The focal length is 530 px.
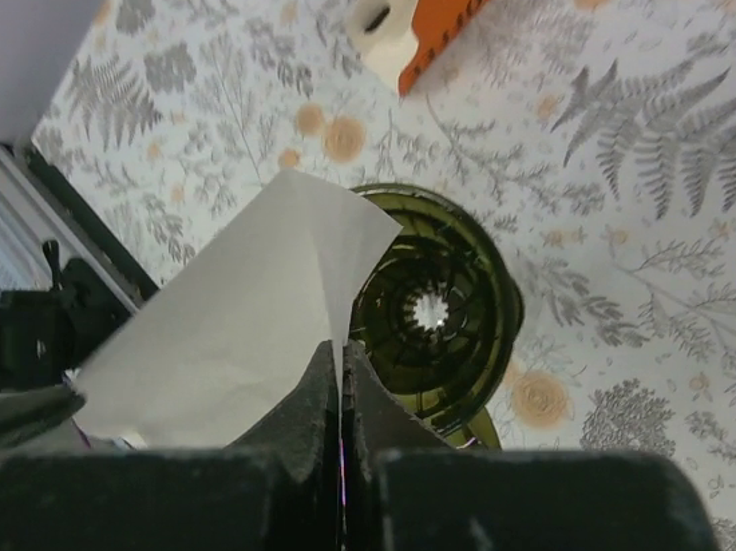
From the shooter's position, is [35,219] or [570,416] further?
[35,219]

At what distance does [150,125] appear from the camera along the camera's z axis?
0.541 m

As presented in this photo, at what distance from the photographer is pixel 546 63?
392 millimetres

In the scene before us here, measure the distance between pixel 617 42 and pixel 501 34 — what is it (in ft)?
0.269

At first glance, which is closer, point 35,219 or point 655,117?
point 655,117

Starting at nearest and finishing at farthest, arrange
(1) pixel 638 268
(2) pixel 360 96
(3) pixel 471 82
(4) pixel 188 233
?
(1) pixel 638 268 → (3) pixel 471 82 → (2) pixel 360 96 → (4) pixel 188 233

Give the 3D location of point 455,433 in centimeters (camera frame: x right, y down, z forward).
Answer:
(3.5, 6.4, 21.0)

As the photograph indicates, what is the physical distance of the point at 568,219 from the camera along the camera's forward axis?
381 mm

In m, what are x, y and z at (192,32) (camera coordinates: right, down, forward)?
(-0.177, -0.244, 0.524)

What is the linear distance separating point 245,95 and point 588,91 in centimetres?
29.8

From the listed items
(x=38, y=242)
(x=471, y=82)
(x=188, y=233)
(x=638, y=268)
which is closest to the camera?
(x=638, y=268)

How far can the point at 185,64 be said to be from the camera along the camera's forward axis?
1.723 ft

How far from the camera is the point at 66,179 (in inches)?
23.34

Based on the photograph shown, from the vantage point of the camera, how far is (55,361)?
0.437m

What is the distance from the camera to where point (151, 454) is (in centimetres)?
3.3

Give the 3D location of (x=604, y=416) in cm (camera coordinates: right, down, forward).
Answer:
(16.4, 9.8, 36.6)

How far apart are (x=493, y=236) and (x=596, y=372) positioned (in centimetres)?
12.1

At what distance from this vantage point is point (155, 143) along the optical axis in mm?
536

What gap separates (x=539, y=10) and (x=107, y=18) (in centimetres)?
45.8

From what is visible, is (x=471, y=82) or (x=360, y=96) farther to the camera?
(x=360, y=96)

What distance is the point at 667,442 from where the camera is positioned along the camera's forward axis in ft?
1.150

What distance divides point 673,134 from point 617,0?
0.103 meters

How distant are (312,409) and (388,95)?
387 millimetres
